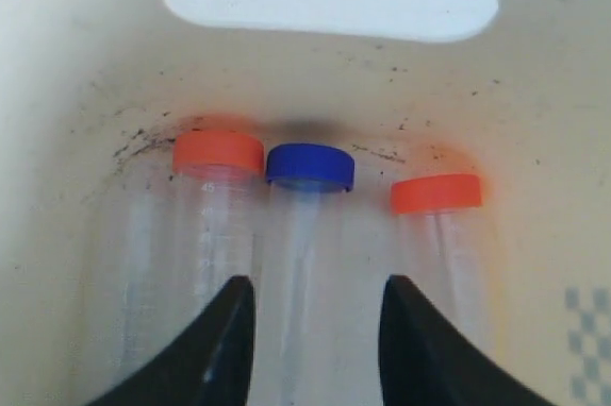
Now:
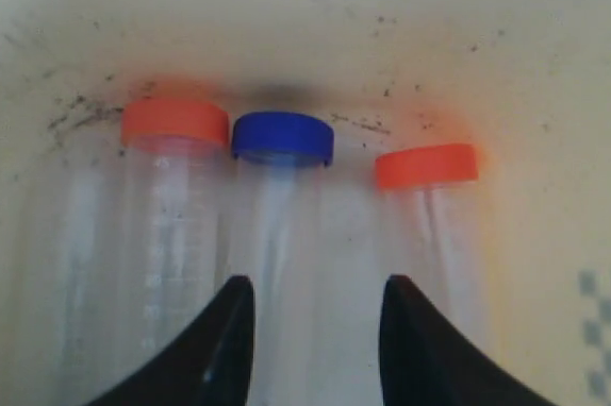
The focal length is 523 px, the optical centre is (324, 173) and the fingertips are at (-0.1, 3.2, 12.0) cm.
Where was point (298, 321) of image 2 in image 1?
[322, 330]
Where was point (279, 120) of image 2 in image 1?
[307, 151]
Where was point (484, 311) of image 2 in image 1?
[487, 323]
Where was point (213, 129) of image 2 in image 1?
[250, 158]
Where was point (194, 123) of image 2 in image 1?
[234, 154]
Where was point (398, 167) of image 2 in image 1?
[411, 193]
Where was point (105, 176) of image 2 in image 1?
[158, 198]
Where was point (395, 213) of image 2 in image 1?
[408, 234]
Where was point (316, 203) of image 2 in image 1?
[339, 225]
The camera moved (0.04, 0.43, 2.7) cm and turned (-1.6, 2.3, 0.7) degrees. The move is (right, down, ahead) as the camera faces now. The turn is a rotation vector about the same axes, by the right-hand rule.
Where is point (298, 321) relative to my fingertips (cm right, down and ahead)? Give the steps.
Same point in image 1: (322, 330)
Lens distortion: small
Corrected for the turn = (322, 330) rotated by (1.6, -2.3, -0.7) degrees = (303, 314)
Parallax in y = 314 − 321 = -7 px, too small to triangulate
Depth by eye ≈ 18.0 cm
Right of the camera = (x − centre x) × depth ÷ focal length = (298 − 324) × 18.0 ÷ 523 = -0.9 cm
Down from the camera = (y − centre y) × depth ÷ focal length = (321 − 173) × 18.0 ÷ 523 = 5.1 cm
From the fingertips = (right, down, depth) − fingertips = (-0.9, 5.1, 18.0) − (-0.1, 3.2, 12.0) = (-0.8, 1.9, 6.0) cm
Between the fingers? no
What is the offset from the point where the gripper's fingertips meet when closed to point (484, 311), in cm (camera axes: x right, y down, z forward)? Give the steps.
Same point in image 1: (487, 323)
Lens distortion: small
Corrected for the turn = (487, 323) rotated by (1.6, -2.3, -0.7) degrees = (465, 304)
Parallax in x = 465 − 484 = -19 px
Pixels from centre = 465 − 324 = 141 px
Depth = (focal length × move right − pixels from centre × move ahead) ÷ parallax = (523 × 0.04 − 141 × 2.7) ÷ (-19) = (20.92 − 380.7) ÷ (-19) = -359.78 ÷ (-19) = 18.9 cm
Right of the camera = (x − centre x) × depth ÷ focal length = (484 − 324) × 18.9 ÷ 523 = 5.8 cm
Down from the camera = (y − centre y) × depth ÷ focal length = (311 − 173) × 18.9 ÷ 523 = 5.0 cm
From the fingertips = (right, down, depth) − fingertips = (5.8, 5.0, 18.9) − (-0.1, 3.2, 12.0) = (5.9, 1.8, 6.9) cm
Between the fingers? no
